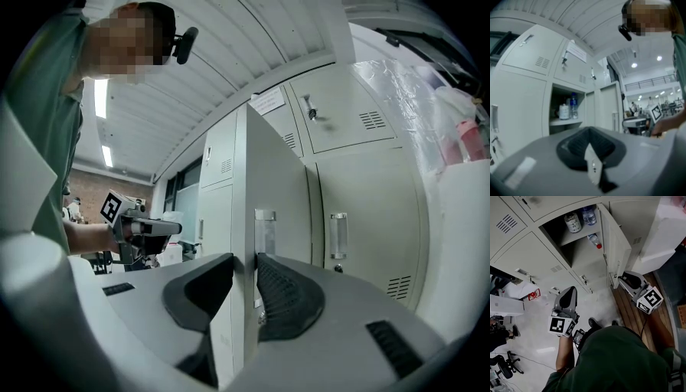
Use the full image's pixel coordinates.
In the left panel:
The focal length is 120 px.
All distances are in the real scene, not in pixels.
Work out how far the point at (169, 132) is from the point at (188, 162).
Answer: about 0.83 metres
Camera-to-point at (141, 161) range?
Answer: about 2.74 metres
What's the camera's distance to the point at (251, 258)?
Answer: about 0.11 metres
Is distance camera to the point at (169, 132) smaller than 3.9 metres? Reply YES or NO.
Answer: YES
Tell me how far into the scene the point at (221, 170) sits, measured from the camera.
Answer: about 0.56 metres
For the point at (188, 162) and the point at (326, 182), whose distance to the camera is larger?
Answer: the point at (188, 162)
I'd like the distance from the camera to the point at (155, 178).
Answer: about 3.60 metres
